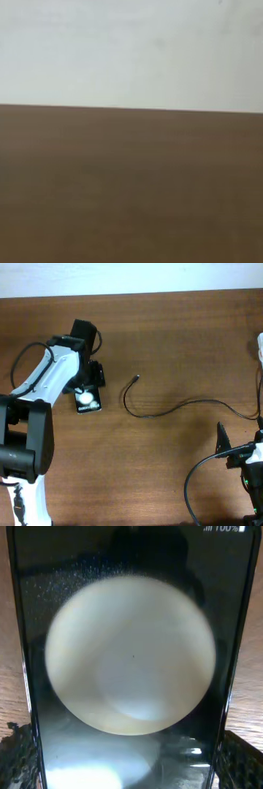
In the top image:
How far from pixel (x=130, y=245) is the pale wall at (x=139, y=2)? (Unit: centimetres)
34.5 cm
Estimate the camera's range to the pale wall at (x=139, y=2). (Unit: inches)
22.8 in
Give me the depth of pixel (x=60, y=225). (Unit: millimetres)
398 mm
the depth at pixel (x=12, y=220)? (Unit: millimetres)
411 mm
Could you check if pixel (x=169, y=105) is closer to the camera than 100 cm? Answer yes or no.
Yes
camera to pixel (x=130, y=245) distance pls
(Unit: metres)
0.367 m
